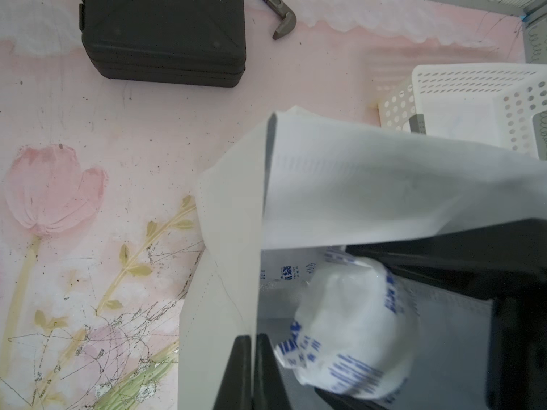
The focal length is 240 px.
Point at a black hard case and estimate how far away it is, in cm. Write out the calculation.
Pixel: (163, 40)
Opposite edges: (83, 43), (245, 43)
Apparent size = 245 − 83 = 162 px
Physical size ≈ 18.4 cm
Depth = focal length × physical size ÷ apparent size = 240 × 18.4 ÷ 162 = 27.3 cm
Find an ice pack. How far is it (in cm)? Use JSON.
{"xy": [351, 330], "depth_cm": 10.8}
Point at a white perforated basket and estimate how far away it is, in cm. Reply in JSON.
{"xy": [471, 102], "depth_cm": 46.1}
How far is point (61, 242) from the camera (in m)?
0.302
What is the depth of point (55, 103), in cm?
31.1
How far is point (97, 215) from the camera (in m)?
0.313
